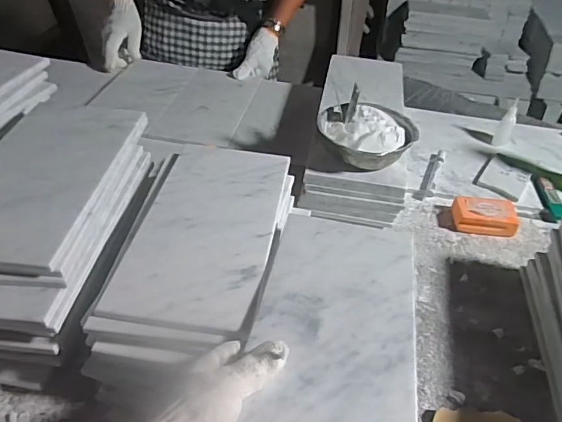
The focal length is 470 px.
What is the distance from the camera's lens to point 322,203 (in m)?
0.707

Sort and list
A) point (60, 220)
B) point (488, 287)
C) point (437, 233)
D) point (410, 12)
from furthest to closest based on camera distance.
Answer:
1. point (410, 12)
2. point (437, 233)
3. point (488, 287)
4. point (60, 220)

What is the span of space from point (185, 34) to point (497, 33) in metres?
1.560

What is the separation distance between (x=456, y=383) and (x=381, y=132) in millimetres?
368

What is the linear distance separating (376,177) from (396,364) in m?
0.369

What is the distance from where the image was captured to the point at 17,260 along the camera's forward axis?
0.450 metres

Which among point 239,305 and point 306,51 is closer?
point 239,305

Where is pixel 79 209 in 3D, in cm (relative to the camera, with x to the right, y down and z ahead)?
(-21.8, -0.1, 51.2)

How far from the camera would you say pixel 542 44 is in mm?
2052

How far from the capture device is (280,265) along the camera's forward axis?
0.493 metres

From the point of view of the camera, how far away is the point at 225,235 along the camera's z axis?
0.533m

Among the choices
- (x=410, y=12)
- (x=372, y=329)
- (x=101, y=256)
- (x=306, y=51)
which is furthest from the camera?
(x=306, y=51)

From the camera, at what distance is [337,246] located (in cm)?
52.5

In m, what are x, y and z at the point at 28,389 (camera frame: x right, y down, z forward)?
(-0.273, 0.193, 0.501)

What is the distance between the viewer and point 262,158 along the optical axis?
656mm

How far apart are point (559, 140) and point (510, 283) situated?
485 mm

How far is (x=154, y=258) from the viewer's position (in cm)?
49.8

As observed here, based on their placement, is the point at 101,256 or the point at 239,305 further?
the point at 101,256

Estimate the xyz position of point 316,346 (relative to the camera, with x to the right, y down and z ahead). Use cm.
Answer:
(3.3, 12.2, 41.2)

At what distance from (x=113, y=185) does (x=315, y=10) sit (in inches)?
61.47

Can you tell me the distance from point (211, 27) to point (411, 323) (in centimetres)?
87.1

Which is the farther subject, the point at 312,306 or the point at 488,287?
the point at 488,287

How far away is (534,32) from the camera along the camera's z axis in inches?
82.82
